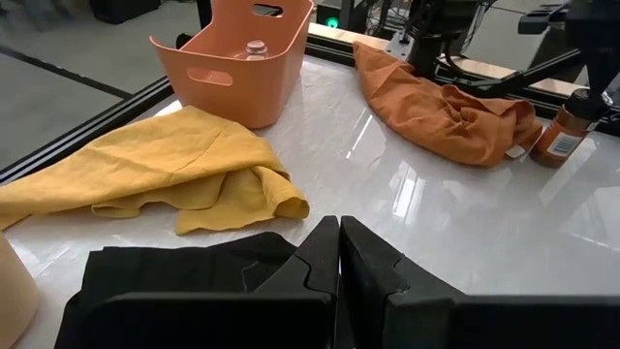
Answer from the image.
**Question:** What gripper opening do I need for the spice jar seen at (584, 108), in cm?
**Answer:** 4.5 cm.

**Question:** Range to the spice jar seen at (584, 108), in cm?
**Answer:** 39.2 cm.

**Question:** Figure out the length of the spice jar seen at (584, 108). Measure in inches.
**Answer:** 4.4 in.

